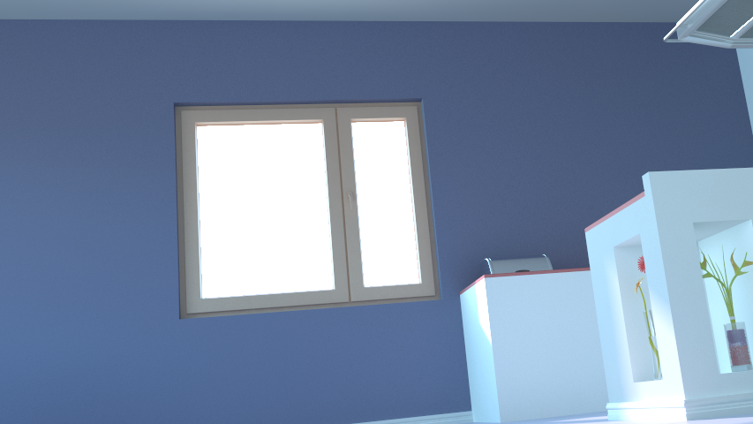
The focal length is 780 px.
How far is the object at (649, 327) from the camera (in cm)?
276.6
